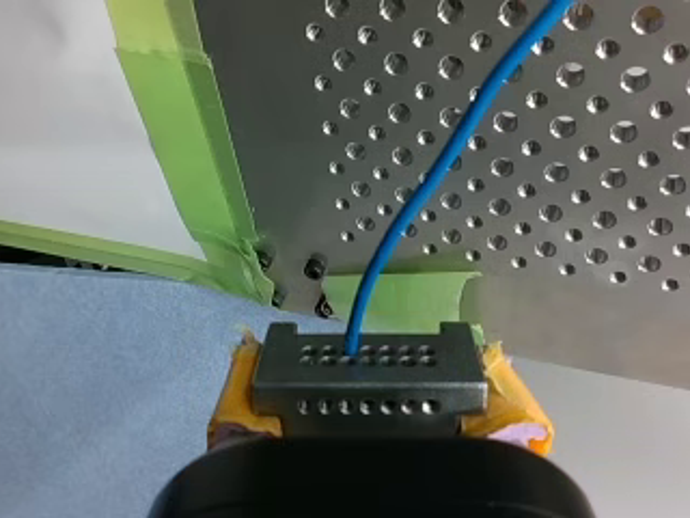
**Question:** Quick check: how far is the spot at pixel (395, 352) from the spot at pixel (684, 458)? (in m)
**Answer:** ~0.319 m

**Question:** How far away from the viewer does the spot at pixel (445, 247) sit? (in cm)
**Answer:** ~29.6 cm

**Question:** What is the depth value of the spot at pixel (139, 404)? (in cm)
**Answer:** ~47.4 cm

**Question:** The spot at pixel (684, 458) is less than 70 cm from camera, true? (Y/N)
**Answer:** Y

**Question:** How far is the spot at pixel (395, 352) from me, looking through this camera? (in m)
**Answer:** ~0.120 m

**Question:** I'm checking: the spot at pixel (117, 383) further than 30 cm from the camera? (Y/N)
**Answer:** Y

